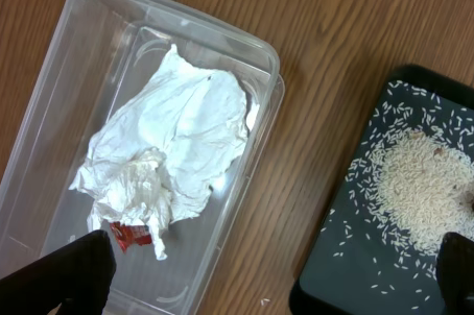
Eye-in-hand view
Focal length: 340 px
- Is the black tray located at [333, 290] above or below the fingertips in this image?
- below
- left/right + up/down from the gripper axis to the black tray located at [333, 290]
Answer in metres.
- right by 0.063m / down by 0.241m
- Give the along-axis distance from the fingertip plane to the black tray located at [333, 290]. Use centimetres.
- around 18.6cm
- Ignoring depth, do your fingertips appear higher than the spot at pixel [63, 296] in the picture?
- yes
